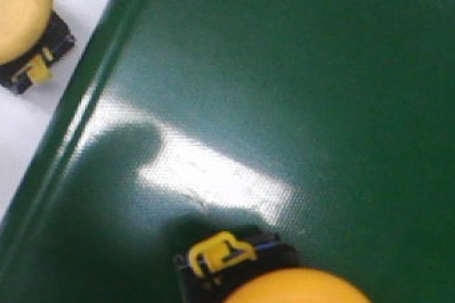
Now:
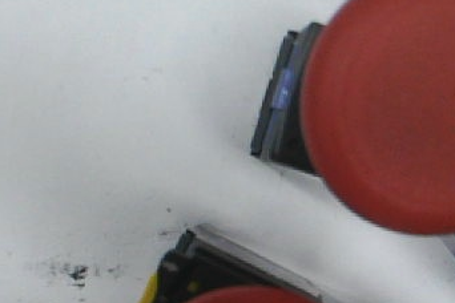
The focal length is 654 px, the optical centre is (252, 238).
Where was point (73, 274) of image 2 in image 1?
out of view
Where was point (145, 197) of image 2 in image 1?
out of view
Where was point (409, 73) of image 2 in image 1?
out of view
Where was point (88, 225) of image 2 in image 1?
out of view
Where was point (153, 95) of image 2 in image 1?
out of view
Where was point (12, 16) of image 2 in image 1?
out of view
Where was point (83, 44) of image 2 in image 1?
out of view
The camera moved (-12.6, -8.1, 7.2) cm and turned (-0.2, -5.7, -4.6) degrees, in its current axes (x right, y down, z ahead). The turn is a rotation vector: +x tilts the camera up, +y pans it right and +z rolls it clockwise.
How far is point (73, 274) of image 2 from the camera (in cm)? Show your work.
In image 1: out of view, so can't triangulate
Depth ≈ 16.7 cm
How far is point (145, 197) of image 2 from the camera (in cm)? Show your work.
In image 1: out of view, so can't triangulate
Depth ≈ 16.6 cm
